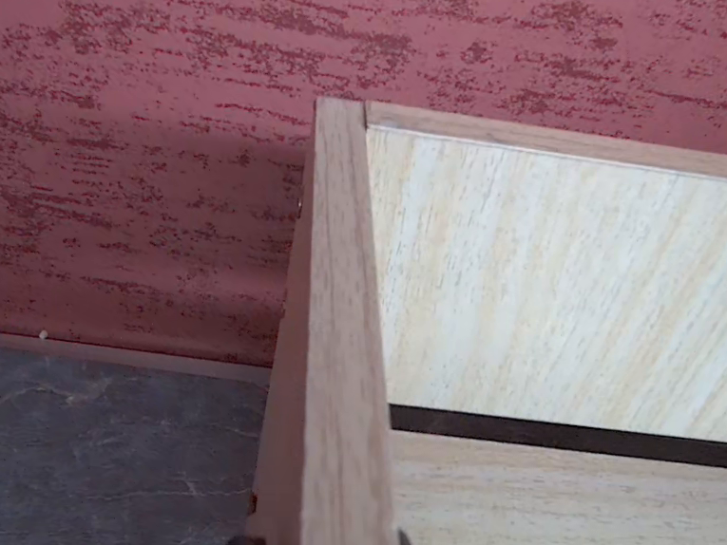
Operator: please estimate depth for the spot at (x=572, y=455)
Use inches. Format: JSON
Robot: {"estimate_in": 9.1}
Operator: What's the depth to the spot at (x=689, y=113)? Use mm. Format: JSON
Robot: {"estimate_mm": 427}
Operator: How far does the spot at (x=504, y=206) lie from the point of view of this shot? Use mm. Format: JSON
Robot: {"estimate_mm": 153}
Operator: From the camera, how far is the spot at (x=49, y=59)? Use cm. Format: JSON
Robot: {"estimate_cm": 38.4}
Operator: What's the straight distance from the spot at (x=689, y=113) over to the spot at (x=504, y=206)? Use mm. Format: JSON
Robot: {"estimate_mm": 338}
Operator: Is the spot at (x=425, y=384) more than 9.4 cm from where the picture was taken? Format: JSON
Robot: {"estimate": true}
